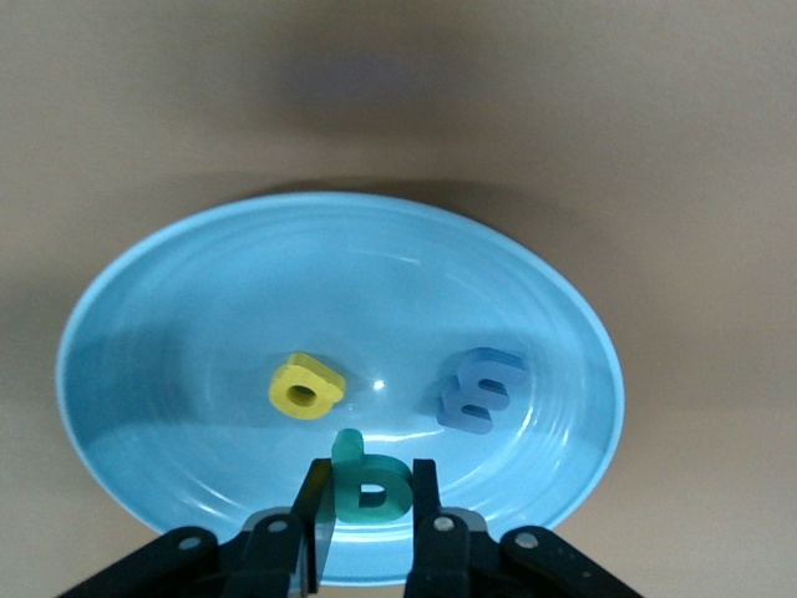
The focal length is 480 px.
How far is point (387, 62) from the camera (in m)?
0.13
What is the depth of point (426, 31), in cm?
13.0
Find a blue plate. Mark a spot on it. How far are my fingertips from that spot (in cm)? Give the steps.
Where the fingertips would meet: at (372, 487), depth ~ 16.4 cm
Blue plate: at (382, 287), depth ~ 16.3 cm
Ahead = object depth - fingertip depth = 16.3 - 16.4 = -0.1 cm
Right of the fingertips ~ 0.4 cm
Down from the fingertips ~ -6.8 cm
Total distance = sqrt(ahead**2 + right**2 + down**2) = sqrt((-0.1)**2 + 0.4**2 + (-6.8)**2) = 6.8 cm
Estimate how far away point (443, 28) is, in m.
0.13
